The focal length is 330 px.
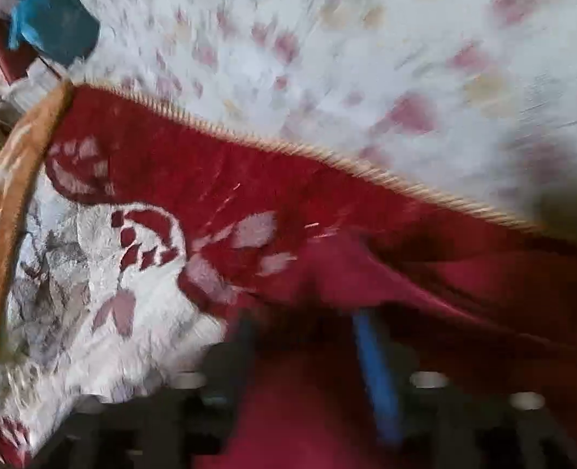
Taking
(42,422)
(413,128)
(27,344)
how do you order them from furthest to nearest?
1. (27,344)
2. (42,422)
3. (413,128)

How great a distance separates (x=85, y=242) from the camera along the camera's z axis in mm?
305

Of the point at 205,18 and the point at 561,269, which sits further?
the point at 205,18

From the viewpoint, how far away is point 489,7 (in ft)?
0.336

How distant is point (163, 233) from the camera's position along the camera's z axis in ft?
0.927

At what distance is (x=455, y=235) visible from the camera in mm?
168

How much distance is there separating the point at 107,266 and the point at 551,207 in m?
0.363

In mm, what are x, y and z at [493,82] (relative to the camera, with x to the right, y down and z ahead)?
(94, -71, 122)

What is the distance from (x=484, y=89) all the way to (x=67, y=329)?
393mm

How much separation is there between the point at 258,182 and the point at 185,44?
0.156m

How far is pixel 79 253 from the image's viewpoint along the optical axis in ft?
1.000

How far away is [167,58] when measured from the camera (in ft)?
0.972

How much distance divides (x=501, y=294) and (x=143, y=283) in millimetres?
250

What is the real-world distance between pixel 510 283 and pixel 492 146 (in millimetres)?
70

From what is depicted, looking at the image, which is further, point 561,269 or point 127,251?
point 127,251

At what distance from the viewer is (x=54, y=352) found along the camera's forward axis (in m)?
0.275

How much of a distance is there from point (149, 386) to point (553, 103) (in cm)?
26.7

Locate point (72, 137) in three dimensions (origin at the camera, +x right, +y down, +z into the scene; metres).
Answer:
(-0.250, -0.111, 0.316)

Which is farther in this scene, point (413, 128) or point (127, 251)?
point (127, 251)

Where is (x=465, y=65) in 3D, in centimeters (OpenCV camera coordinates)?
(8.3, -8.0, 12.7)

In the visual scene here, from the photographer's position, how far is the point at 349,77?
0.178 meters

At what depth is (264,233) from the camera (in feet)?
0.698

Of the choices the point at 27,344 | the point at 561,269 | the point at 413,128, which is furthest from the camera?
the point at 27,344
